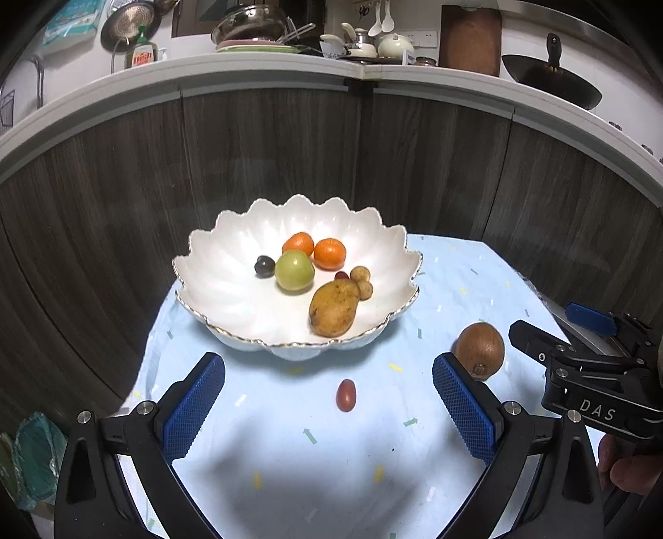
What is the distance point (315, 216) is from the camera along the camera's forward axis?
39.0cm

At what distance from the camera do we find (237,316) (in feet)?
0.884

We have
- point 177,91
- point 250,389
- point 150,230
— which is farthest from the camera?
point 150,230

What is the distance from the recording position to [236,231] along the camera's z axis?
348 millimetres

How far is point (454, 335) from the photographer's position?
273 millimetres

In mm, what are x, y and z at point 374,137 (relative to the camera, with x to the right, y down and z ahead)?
(118, -367, 567)

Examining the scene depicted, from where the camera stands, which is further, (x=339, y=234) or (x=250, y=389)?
(x=339, y=234)

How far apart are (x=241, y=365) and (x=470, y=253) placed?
1.338ft

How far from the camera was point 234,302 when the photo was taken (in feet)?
0.948

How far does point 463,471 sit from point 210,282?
338 mm

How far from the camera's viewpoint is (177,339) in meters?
0.242

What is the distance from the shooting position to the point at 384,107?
49.9cm

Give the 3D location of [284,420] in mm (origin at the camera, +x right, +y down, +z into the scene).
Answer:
(-38, 119, 195)

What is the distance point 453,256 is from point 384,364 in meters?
0.254

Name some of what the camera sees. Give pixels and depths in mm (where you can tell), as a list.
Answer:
- yellow-brown speckled oblong fruit [332, 307]: 245 mm
- small dark purple fruit [264, 265]: 318 mm
- round green fruit [294, 272]: 287 mm
- tiny red fruit [341, 275]

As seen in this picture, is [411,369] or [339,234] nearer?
[411,369]

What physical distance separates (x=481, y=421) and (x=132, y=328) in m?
0.605

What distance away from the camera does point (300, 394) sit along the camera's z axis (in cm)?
21.6
